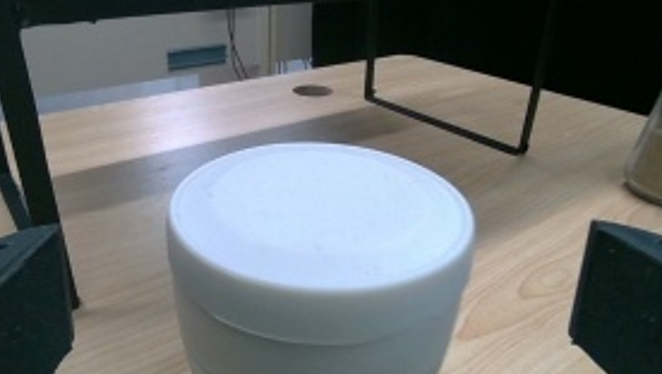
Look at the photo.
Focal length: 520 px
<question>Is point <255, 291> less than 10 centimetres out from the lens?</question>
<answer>Yes</answer>
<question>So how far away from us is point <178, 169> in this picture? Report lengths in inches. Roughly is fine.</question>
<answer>~16 inches</answer>
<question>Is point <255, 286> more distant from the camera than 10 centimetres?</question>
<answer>No</answer>
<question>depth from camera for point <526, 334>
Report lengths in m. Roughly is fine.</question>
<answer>~0.26 metres</answer>
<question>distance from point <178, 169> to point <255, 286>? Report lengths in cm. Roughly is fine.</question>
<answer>~36 centimetres</answer>
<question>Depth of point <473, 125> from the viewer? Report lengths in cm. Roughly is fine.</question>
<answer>~55 centimetres</answer>
